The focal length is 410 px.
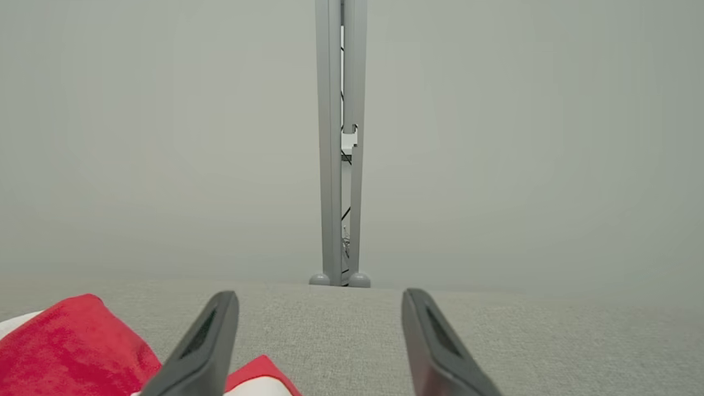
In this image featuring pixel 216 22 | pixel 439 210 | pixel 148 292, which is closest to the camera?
pixel 148 292

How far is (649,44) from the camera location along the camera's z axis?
618 millimetres

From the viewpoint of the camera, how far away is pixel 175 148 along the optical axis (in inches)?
27.17

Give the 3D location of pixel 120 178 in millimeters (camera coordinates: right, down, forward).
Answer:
(-413, -36, 709)

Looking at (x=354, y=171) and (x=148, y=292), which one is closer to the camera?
(x=148, y=292)

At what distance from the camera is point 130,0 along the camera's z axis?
633mm

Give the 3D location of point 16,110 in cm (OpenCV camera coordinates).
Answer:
(-58.2, -15.6, 68.3)

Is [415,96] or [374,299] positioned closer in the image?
[374,299]

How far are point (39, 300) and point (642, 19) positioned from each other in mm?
819

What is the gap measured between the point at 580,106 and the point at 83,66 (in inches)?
30.14

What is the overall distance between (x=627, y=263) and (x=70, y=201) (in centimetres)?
98.6

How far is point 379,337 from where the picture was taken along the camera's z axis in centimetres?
33.4

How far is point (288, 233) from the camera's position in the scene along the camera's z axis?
0.722 m

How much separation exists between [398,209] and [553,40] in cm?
31.6

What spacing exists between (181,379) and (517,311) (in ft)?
1.264

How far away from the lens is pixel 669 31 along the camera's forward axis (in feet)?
2.008

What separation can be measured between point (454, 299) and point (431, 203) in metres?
0.298

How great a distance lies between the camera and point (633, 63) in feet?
2.054

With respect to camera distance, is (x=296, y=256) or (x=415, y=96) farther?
(x=296, y=256)

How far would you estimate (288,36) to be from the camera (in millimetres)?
639

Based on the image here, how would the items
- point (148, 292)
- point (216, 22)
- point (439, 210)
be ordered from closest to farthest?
1. point (148, 292)
2. point (216, 22)
3. point (439, 210)

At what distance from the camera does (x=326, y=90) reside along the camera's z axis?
659 millimetres

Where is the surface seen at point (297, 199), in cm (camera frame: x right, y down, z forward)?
(-9.5, 0.3, 70.5)
